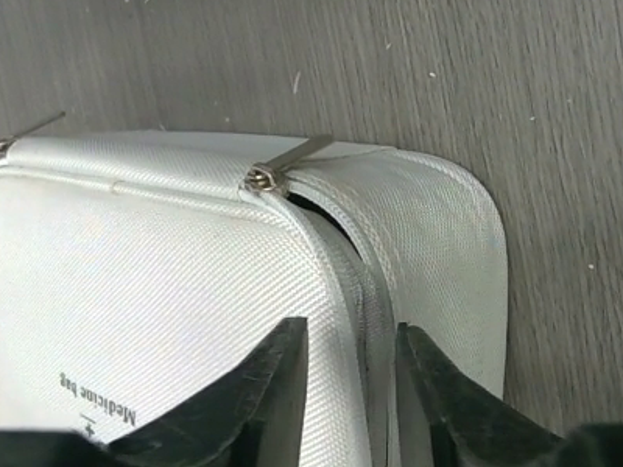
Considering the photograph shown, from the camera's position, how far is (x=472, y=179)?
0.737ft

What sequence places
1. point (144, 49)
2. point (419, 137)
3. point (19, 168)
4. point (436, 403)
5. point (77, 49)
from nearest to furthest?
point (436, 403)
point (419, 137)
point (19, 168)
point (144, 49)
point (77, 49)

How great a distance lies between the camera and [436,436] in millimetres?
77

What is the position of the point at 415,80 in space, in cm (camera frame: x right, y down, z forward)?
(4.1, -6.0, 23.9)

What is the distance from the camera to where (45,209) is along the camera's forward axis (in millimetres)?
250

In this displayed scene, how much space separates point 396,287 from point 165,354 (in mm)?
86

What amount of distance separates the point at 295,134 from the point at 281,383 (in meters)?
0.196

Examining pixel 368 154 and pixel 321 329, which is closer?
pixel 321 329

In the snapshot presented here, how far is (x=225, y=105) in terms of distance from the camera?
0.314 meters

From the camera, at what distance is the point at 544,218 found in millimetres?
212

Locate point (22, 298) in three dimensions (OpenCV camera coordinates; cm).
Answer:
(-12.4, 2.8, 26.9)

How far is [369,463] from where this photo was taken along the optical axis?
159 millimetres

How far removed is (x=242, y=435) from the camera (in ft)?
0.257

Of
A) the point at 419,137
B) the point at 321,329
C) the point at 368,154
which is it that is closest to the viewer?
the point at 321,329

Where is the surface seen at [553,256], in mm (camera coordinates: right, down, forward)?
(87, 8, 212)

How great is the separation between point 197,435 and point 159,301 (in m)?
0.128

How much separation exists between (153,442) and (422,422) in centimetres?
3.7

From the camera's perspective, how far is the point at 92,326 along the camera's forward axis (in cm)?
23.3

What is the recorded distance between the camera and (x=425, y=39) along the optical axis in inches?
9.20

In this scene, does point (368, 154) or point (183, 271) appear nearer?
point (183, 271)

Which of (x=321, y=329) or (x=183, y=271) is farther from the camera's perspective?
(x=183, y=271)

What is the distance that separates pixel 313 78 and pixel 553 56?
10.7 centimetres

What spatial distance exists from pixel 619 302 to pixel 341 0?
0.531ft
